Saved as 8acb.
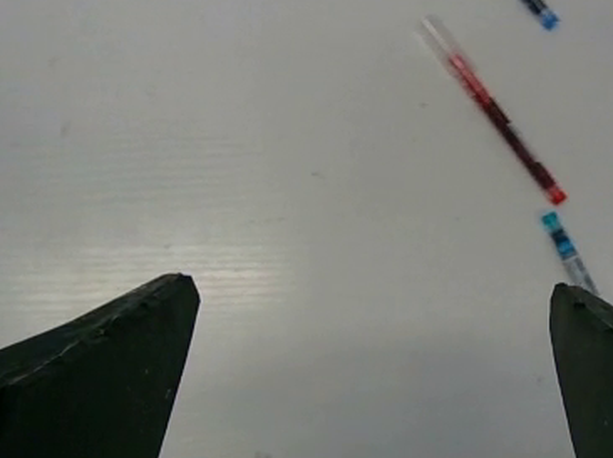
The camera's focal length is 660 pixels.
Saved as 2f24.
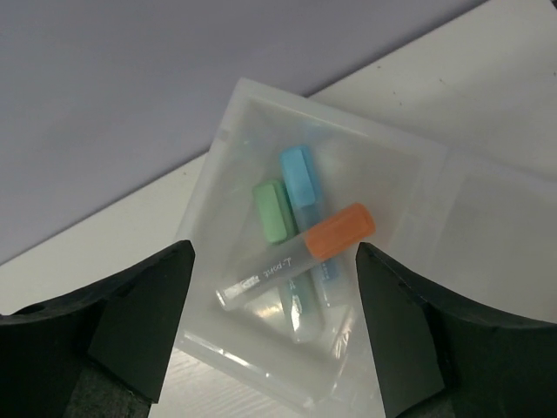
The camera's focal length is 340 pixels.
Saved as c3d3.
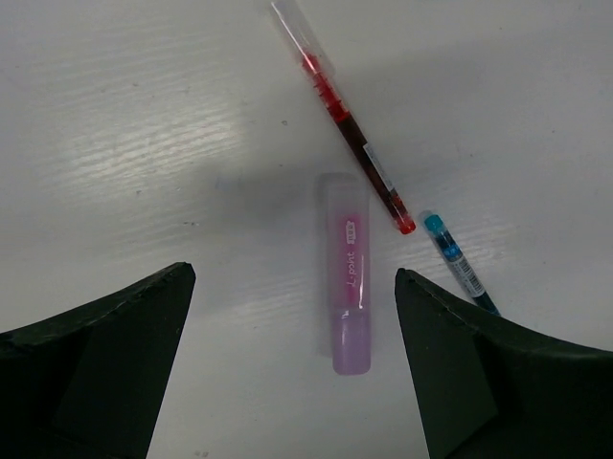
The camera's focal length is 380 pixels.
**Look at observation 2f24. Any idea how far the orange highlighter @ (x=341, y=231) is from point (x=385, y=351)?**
4.8 inches

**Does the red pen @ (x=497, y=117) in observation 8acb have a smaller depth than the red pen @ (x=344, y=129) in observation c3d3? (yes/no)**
no

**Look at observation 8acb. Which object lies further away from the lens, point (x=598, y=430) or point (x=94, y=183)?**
point (x=94, y=183)

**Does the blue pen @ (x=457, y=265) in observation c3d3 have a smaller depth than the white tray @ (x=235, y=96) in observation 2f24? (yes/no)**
no

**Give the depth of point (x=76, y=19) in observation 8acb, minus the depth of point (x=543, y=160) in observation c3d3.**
6.7 inches

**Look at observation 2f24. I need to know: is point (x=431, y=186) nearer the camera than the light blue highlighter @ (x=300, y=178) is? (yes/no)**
yes

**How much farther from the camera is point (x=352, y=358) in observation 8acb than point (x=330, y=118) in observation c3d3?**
6.5 inches

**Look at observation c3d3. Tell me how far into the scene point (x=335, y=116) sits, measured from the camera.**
7.9 inches

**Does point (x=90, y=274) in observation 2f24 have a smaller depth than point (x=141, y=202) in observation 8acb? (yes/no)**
yes

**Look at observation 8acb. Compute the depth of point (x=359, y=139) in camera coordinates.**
15.3 inches

